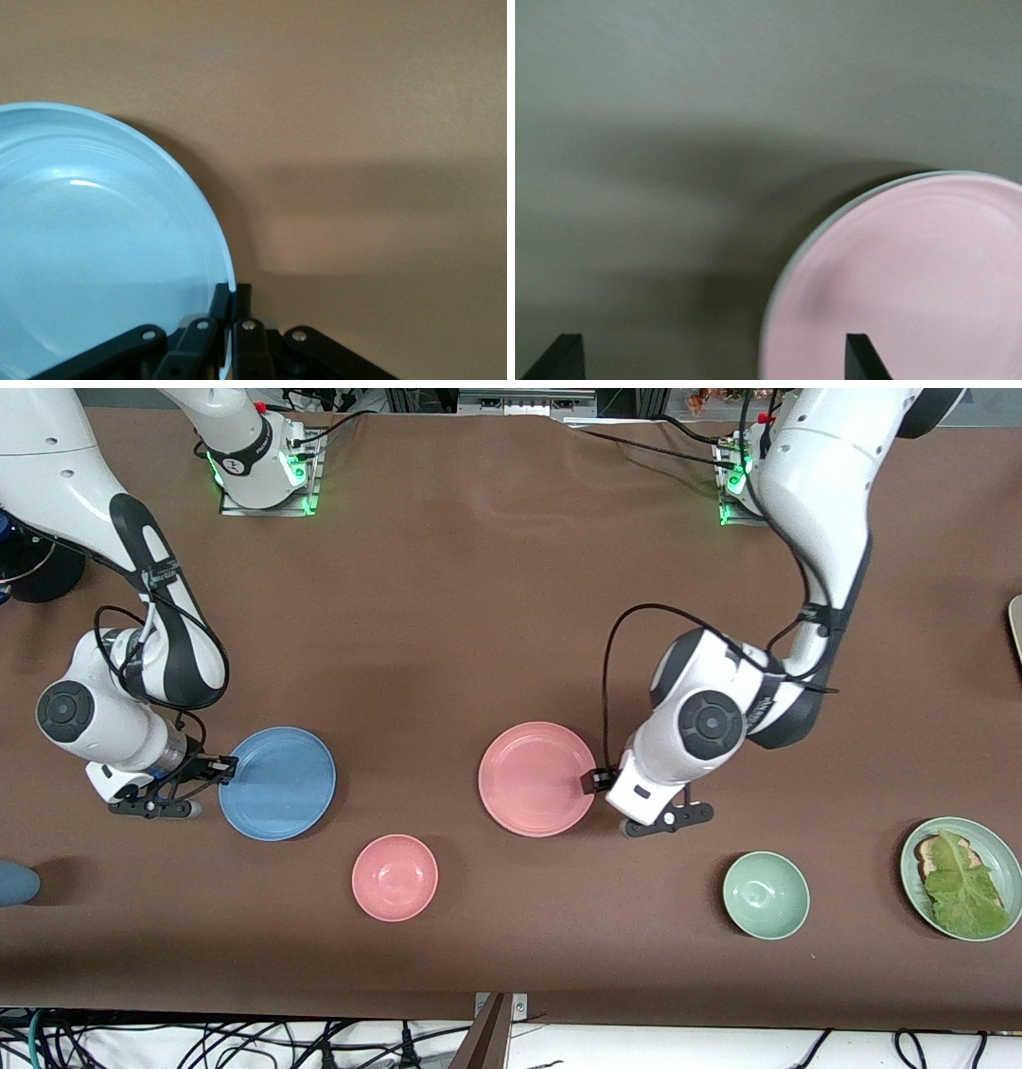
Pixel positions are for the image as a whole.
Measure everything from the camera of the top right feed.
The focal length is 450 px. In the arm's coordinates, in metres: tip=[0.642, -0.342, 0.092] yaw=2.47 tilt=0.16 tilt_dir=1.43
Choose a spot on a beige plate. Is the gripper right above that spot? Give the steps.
Beige plate: pixel (857, 202)
Spot straight below the gripper: (711, 245)
Gap right in the picture: about 0.079 m
Gap up in the picture: about 0.026 m
Picture right, in the arm's axes = (cos(yaw), sin(yaw)) = (cos(2.47), sin(2.47)) = (-0.783, 0.622)
Picture up, in the arm's axes = (-sin(yaw), cos(yaw)) = (-0.622, -0.783)
Move = gap right * picture right + gap up * picture up = 0.079 * (-0.783, 0.622) + 0.026 * (-0.622, -0.783) = (-0.078, 0.029) m
Goal = tip + move = (0.642, -0.342) + (-0.078, 0.029) = (0.564, -0.313) m
Distance to move = sqrt((-0.078)^2 + 0.029^2) = 0.083 m
Lined up (within 0.02 m)? 0.083 >= 0.02, so no
